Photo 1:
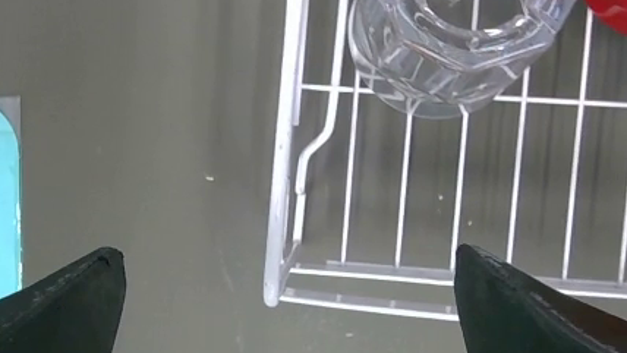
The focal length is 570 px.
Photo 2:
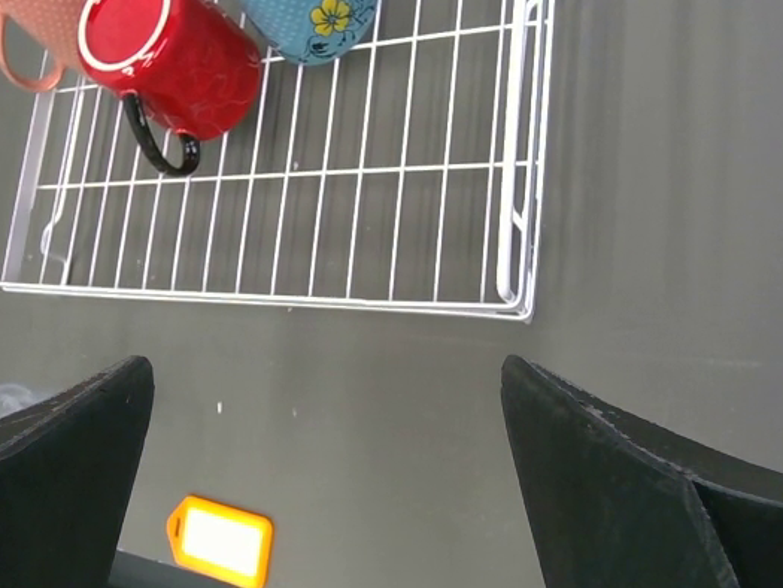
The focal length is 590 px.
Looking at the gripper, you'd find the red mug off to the left in this shot.
